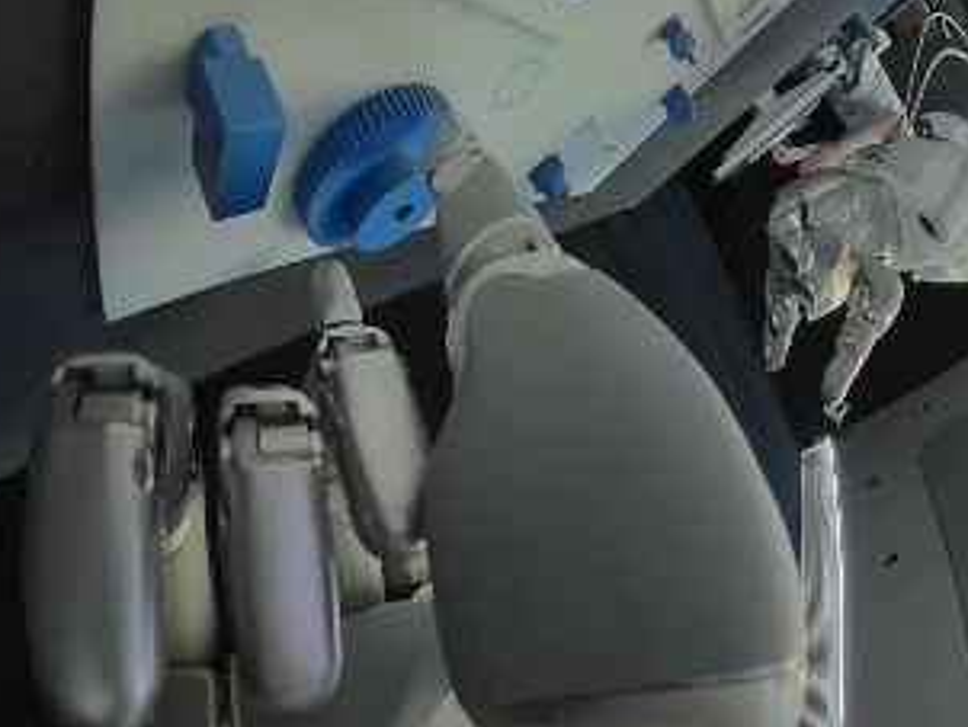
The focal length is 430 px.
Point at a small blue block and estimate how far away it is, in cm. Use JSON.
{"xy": [232, 113], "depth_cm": 6.5}
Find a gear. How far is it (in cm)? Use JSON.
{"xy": [370, 164], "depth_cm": 12.7}
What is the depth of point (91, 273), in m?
0.11
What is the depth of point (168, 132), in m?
0.08
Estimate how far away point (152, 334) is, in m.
0.16
